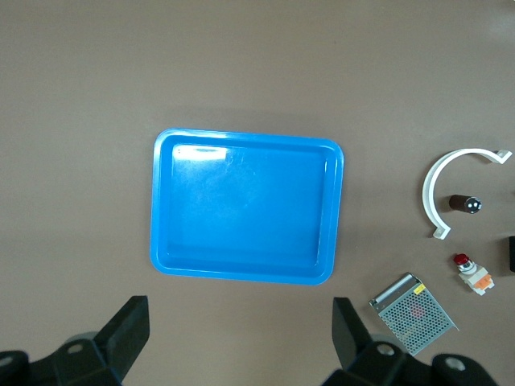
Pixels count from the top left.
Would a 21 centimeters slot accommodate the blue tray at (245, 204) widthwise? Nope.
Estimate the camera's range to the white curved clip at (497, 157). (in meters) Roughly 0.556 meters.
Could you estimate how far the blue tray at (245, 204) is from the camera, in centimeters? Roughly 58.5 centimeters.
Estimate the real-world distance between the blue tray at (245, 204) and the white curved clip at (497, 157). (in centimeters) Roughly 46.3 centimeters.
